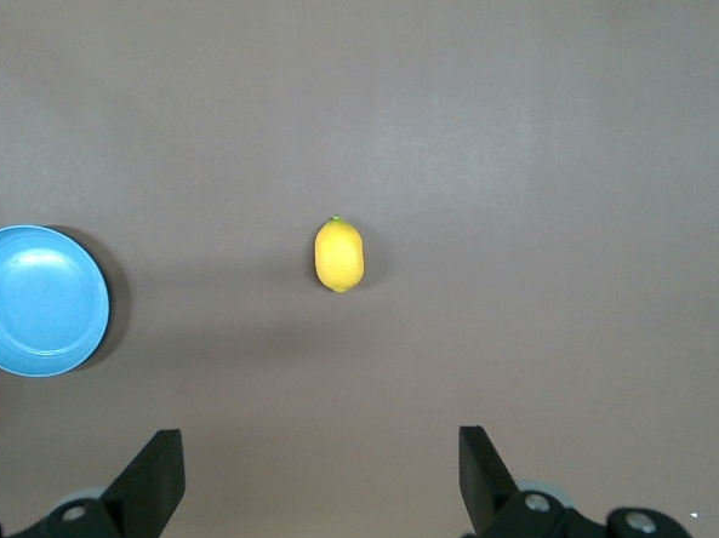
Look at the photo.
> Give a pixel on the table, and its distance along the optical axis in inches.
320,438, 25 in
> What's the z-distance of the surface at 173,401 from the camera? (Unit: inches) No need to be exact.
Around 25 in
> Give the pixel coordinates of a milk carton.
I'd need a view that shows the milk carton, and this one doesn't.
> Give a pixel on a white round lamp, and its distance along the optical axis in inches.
I can't see the white round lamp here.
